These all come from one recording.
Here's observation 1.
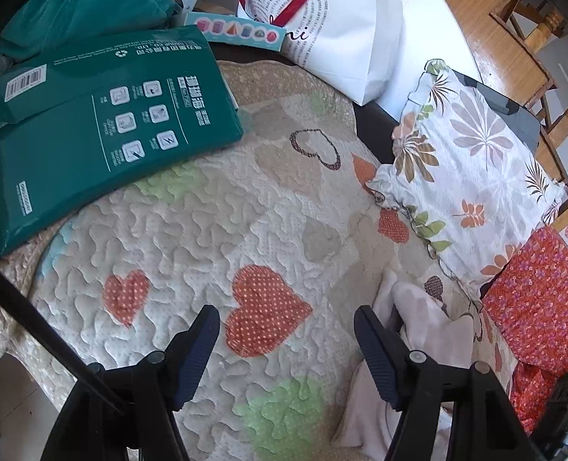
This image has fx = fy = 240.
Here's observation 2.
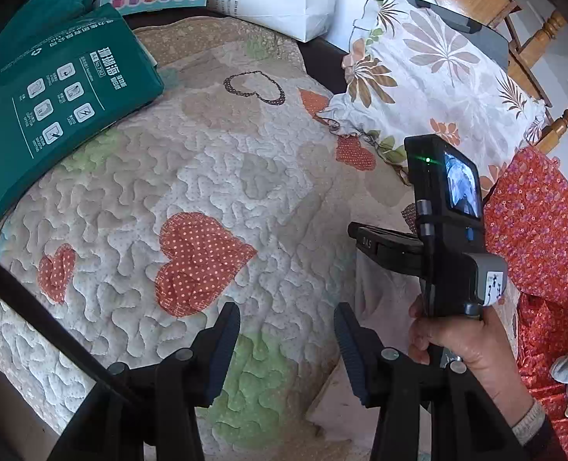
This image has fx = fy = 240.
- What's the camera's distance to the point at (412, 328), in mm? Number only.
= 162
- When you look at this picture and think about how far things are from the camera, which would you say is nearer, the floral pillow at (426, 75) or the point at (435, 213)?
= point at (435, 213)
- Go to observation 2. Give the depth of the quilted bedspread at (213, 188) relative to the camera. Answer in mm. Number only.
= 232
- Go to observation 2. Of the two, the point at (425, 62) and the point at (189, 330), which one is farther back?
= point at (425, 62)
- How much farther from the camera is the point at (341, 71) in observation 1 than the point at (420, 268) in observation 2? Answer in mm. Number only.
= 312
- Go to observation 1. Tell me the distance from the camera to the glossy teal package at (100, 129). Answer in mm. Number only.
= 166
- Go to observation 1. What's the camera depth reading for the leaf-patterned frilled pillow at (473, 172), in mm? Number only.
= 383
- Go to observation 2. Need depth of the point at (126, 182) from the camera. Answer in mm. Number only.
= 186
